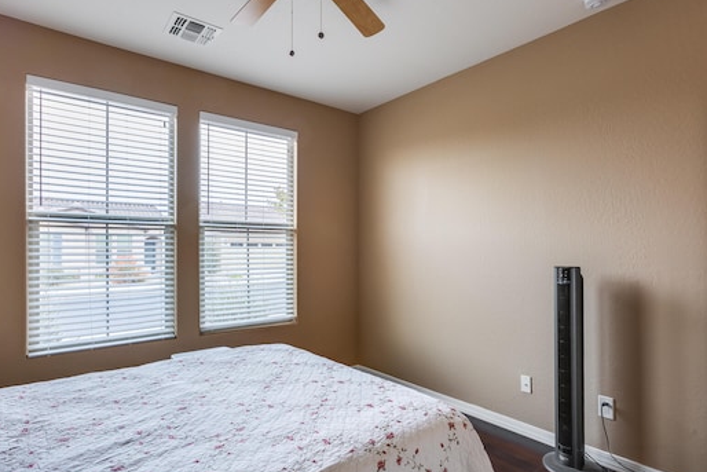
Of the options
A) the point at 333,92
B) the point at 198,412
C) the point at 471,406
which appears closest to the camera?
the point at 198,412

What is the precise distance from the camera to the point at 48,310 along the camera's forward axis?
8.43 feet

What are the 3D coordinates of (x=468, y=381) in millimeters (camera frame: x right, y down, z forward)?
(912, 1159, 3063)

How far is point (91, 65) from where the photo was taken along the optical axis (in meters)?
2.76

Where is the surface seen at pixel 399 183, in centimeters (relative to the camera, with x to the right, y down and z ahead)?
(44, -49, 375)

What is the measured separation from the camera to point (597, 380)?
2330 mm

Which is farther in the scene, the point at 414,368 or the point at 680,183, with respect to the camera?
the point at 414,368

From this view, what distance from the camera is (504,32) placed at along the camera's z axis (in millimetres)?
2642

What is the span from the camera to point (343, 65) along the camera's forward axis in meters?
3.14

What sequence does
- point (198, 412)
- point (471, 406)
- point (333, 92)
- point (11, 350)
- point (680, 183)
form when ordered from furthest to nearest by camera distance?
point (333, 92)
point (471, 406)
point (11, 350)
point (680, 183)
point (198, 412)

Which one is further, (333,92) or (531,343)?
(333,92)

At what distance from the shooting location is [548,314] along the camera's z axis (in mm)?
2594

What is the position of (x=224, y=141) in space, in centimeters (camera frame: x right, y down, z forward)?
(-107, -79, 335)

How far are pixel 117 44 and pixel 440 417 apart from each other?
315 cm

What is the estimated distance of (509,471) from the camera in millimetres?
2246

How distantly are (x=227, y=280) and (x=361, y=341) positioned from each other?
1.56 m

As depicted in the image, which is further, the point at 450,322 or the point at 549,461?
the point at 450,322

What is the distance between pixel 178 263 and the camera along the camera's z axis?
305 cm

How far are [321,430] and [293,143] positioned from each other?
9.45 ft

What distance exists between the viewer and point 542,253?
8.69 feet

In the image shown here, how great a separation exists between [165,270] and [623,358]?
3131 millimetres

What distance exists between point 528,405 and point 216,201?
2828mm

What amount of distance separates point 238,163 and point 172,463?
2.65 meters
